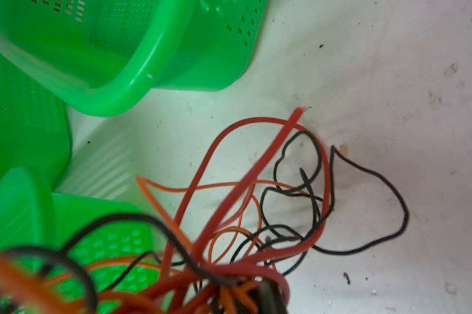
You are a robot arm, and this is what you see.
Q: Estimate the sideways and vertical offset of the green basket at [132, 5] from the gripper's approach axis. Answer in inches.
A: left by 5.5 in, then up by 3.6 in
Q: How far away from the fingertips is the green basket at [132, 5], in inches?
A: approx. 12.6 in
